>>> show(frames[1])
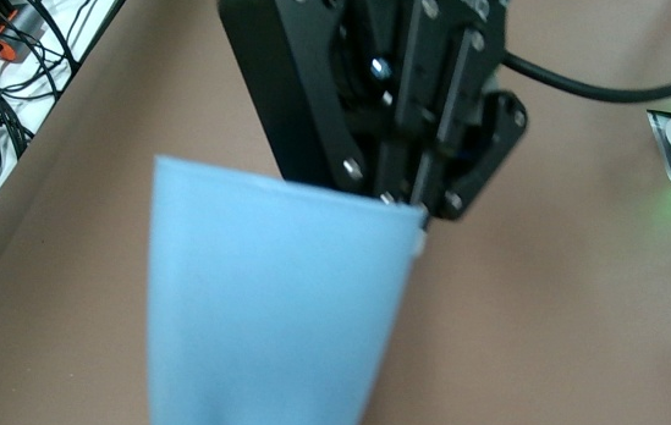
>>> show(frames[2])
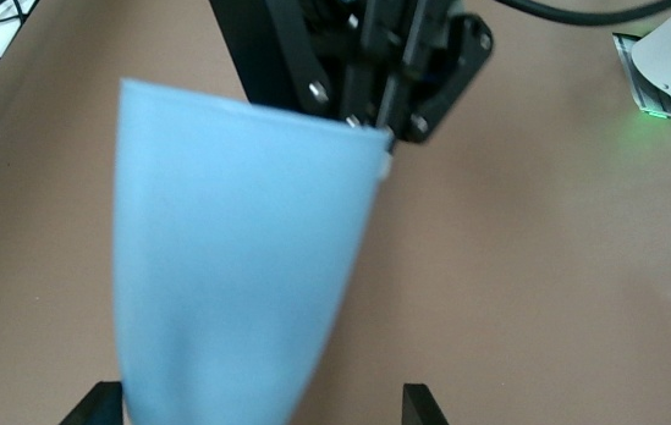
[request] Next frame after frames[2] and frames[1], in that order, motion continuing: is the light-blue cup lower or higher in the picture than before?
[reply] lower
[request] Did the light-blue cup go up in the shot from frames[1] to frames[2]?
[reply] yes
